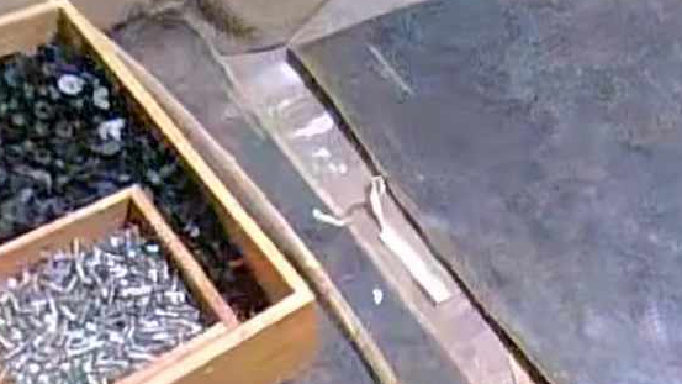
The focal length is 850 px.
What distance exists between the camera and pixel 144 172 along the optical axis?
0.63m

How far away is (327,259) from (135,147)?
0.17 meters

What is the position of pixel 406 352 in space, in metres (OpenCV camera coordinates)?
(0.046, 0.112, 0.599)

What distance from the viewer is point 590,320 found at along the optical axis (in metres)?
0.63

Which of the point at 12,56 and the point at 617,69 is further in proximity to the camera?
the point at 617,69

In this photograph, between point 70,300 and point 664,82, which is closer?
point 70,300

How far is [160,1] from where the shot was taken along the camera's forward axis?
80.6 centimetres

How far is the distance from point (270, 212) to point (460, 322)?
163 millimetres

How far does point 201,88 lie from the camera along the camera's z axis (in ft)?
2.48

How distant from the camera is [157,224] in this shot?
583 millimetres

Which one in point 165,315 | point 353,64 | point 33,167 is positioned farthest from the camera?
point 353,64

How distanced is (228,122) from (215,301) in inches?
9.24

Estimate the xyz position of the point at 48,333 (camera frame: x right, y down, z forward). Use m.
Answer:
(-0.180, 0.088, 0.551)

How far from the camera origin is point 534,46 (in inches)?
34.25

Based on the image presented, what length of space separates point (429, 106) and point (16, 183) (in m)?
0.37

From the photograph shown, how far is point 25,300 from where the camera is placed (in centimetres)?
56.5

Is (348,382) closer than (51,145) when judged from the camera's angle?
Yes

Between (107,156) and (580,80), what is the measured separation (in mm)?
461

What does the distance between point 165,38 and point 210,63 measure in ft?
0.14

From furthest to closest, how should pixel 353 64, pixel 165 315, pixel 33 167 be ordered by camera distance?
pixel 353 64 → pixel 33 167 → pixel 165 315

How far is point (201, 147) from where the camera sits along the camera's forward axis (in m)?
0.66

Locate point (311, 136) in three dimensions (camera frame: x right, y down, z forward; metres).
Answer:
(-0.025, -0.048, 0.742)

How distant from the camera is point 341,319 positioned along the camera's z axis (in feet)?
1.98
